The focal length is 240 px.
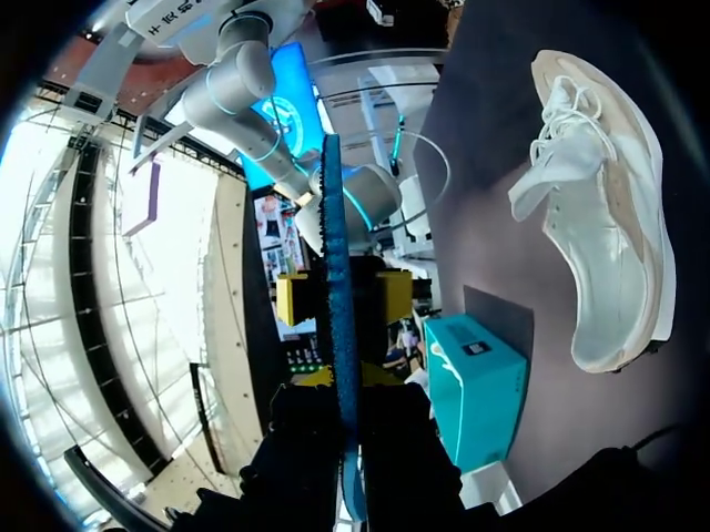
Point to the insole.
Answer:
(336, 245)

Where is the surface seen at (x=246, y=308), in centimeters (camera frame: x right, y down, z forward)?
(-307.9, 108.3, 629.5)

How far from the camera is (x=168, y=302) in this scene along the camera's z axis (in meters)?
4.198

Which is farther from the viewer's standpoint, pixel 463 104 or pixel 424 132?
pixel 424 132

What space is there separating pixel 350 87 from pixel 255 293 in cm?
586.1

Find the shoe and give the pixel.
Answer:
[604,221]

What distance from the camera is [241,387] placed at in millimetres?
5381

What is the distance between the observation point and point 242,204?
6.116 metres

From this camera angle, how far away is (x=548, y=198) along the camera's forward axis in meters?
0.222

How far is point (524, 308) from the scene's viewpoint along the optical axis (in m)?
0.335

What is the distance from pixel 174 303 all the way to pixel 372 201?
19.340 feet

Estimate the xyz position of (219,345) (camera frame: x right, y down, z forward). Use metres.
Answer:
(-3.519, 1.946, 5.256)

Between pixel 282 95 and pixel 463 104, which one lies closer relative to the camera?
pixel 463 104

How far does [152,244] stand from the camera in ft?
11.931

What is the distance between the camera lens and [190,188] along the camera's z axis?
4272 millimetres

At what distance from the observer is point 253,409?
5.452m

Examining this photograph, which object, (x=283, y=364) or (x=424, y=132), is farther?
(x=283, y=364)

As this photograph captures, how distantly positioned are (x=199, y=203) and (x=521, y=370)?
6.232 meters

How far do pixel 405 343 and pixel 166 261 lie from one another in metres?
5.140
